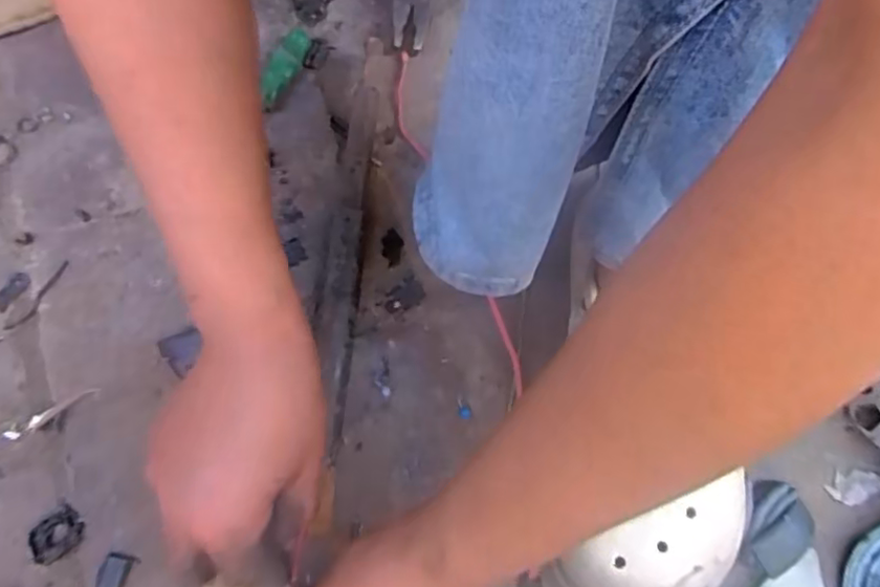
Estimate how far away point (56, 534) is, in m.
0.387
